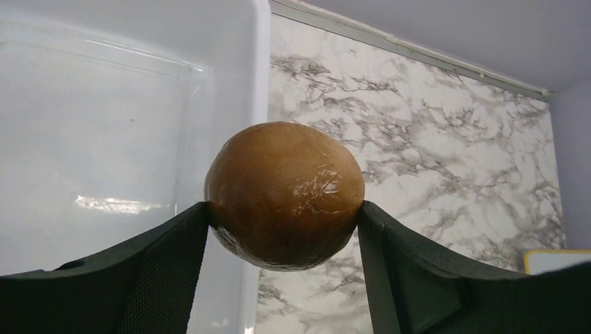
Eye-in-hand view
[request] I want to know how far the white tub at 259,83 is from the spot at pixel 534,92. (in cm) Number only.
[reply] 80.6
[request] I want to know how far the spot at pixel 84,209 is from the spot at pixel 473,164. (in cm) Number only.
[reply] 65.5
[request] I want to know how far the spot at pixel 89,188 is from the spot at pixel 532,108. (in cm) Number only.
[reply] 92.4
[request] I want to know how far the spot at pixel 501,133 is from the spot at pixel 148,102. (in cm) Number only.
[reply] 70.3
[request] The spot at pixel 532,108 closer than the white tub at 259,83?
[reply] No.
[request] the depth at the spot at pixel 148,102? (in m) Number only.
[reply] 0.362
